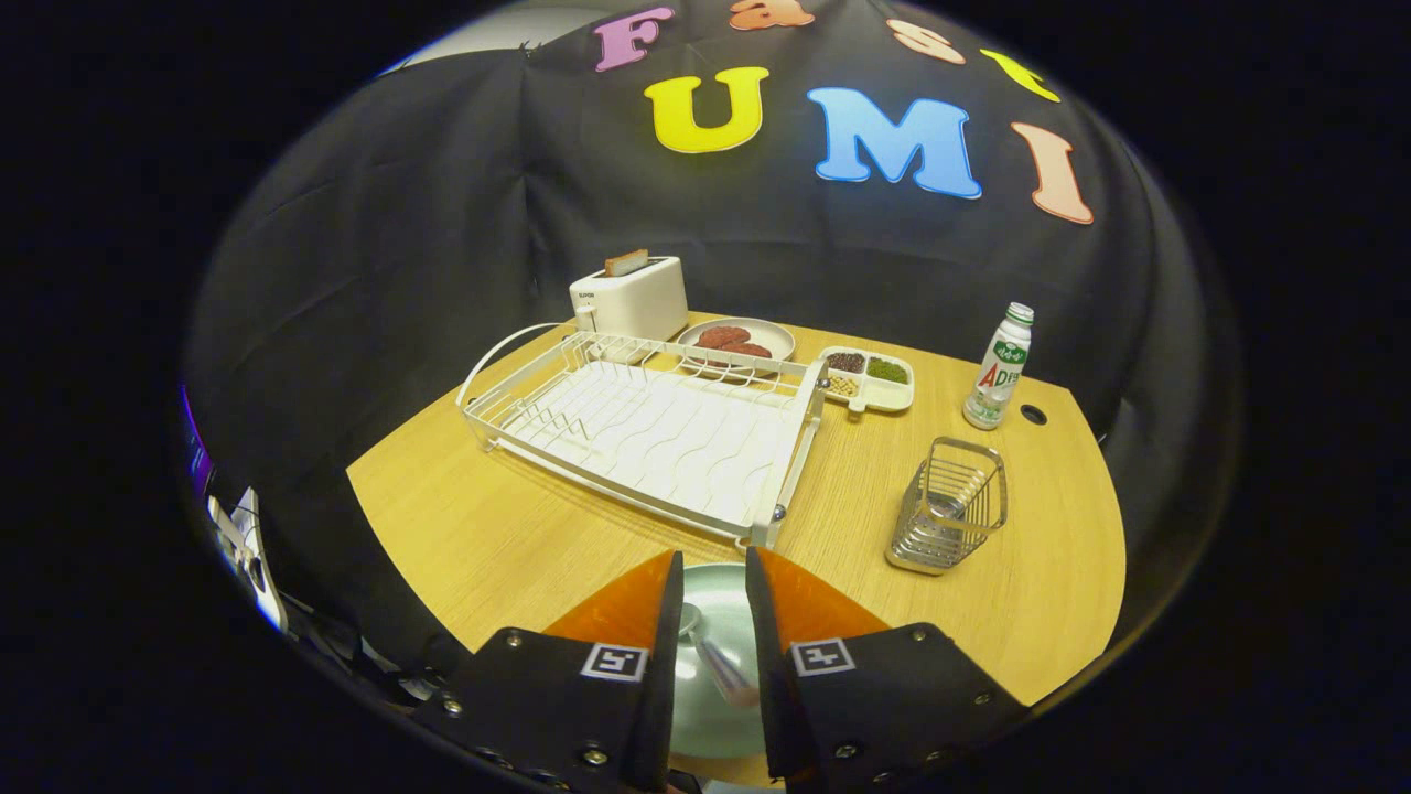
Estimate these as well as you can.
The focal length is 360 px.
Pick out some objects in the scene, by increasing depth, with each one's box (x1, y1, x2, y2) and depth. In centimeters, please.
1. metal wire basket: [885, 437, 1008, 576]; 28.7 cm
2. white green bottle: [962, 302, 1034, 430]; 33.8 cm
3. white dish rack: [456, 326, 825, 548]; 40.4 cm
4. white divided tray: [818, 346, 915, 412]; 46.4 cm
5. bread slice: [605, 249, 648, 277]; 53.5 cm
6. white toaster: [569, 256, 688, 341]; 54.7 cm
7. white plate: [677, 318, 796, 374]; 60.8 cm
8. brown meat patty: [697, 325, 751, 348]; 62.3 cm

